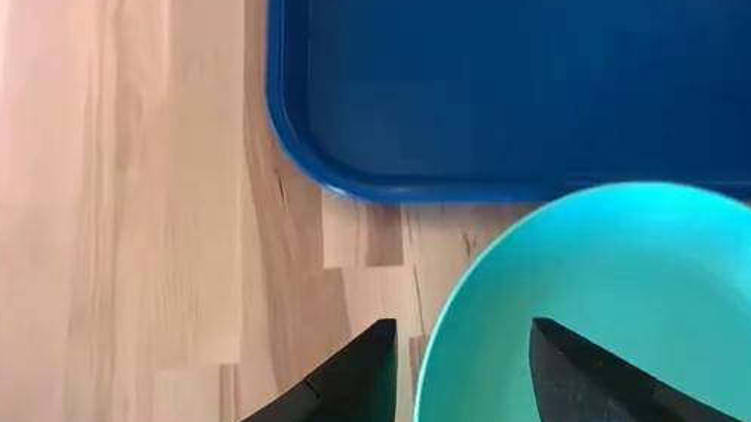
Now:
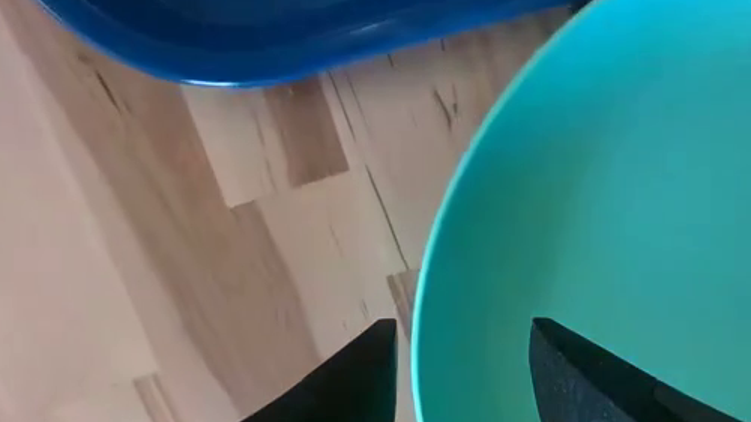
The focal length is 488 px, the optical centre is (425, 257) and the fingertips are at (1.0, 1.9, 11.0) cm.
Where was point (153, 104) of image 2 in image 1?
[303, 199]
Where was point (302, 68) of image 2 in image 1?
[393, 198]
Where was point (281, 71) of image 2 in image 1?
[381, 196]
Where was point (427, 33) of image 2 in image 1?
[465, 198]
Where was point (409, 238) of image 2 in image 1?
[429, 316]
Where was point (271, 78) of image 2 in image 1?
[374, 199]
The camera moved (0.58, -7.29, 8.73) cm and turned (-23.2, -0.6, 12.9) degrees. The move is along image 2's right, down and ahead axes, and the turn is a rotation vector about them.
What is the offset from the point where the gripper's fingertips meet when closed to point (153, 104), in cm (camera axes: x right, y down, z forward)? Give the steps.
In image 1: (303, 199)
Lens distortion: small
Corrected for the turn = (303, 199) rotated by (23.2, 0.6, -12.9) degrees = (257, 13)
Shift in x = 257 − 153 = 104 px
Pixels from centre = 257 − 425 = -168 px
Depth = (focal length × move right − pixels from centre × move ahead) / shift = (488 × 0.58 − (-168) × 8.73) / 104 = (283.04 − (-1466.64)) / 104 = 1749.68 / 104 = 16.8 cm
Right of the camera = (x − centre x) × depth / focal length = (153 − 425) × 16.8 / 488 = -9.4 cm
Down from the camera = (y − centre y) × depth / focal length = (104 − 257) × 16.8 / 488 = -5.3 cm
Offset = (right, down, depth) − fingertips = (-9.4, -5.3, 16.8) − (1.0, 1.9, 11.0) = (-10.4, -7.2, 5.8) cm
Between the fingers? no
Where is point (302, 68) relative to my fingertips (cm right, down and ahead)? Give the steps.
In image 1: (393, 198)
Lens distortion: small
Corrected for the turn = (393, 198) rotated by (23.2, 0.6, -12.9) degrees = (355, -14)
Shift in y = -14 − 68 = -82 px
Pixels from centre = -14 − 257 = -271 px
Depth = (focal length × move down − pixels from centre × move ahead) / shift = (488 × (-7.29) − (-271) × 8.73) / (-82) = (-3557.52 − (-2365.83)) / (-82) = -1191.69 / (-82) = 14.5 cm
Right of the camera = (x − centre x) × depth / focal length = (302 − 425) × 14.5 / 488 = -3.7 cm
Down from the camera = (y − centre y) × depth / focal length = (68 − 257) × 14.5 / 488 = -5.6 cm
Offset = (right, down, depth) − fingertips = (-3.7, -5.6, 14.5) − (1.0, 1.9, 11.0) = (-4.7, -7.5, 3.5) cm
Between the fingers? no
